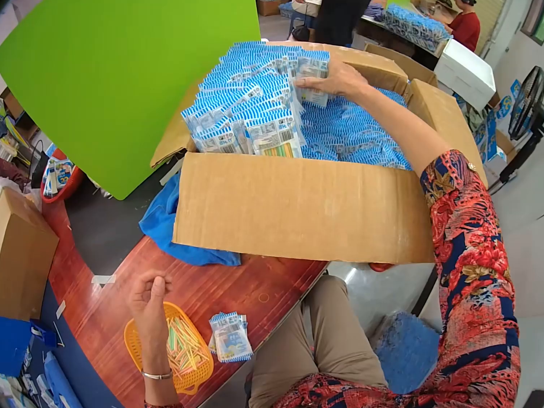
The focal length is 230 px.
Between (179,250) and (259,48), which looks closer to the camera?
(259,48)

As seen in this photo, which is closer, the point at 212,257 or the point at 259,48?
the point at 259,48

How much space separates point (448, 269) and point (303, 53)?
418 millimetres

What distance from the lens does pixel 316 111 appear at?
0.40 m

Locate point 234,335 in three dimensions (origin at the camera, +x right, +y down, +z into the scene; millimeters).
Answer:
(-85, 284, 420)

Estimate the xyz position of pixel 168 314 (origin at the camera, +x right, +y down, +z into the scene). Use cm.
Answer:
(-24.6, 25.7, 44.1)

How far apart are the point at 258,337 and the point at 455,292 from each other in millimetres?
412

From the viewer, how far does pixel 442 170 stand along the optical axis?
7.60 inches

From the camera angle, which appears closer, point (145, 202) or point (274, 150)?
point (274, 150)

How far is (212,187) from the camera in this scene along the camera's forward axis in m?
0.28

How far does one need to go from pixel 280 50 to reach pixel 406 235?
0.39 m

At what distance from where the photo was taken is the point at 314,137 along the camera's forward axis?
37.9 centimetres

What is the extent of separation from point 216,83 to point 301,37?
69.87 inches

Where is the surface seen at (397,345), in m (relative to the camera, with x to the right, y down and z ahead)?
(0.516, 0.594, 0.689)

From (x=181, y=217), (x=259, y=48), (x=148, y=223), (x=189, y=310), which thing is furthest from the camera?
(x=148, y=223)

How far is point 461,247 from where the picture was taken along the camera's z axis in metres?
0.16

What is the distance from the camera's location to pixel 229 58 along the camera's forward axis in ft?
1.14

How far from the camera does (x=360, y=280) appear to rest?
1041 millimetres

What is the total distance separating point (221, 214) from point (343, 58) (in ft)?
1.30

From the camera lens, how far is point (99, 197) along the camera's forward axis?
58.5 centimetres

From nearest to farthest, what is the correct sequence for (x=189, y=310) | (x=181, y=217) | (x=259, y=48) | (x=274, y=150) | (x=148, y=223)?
1. (x=181, y=217)
2. (x=274, y=150)
3. (x=259, y=48)
4. (x=189, y=310)
5. (x=148, y=223)

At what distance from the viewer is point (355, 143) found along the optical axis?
371mm

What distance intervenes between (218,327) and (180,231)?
10.94 inches
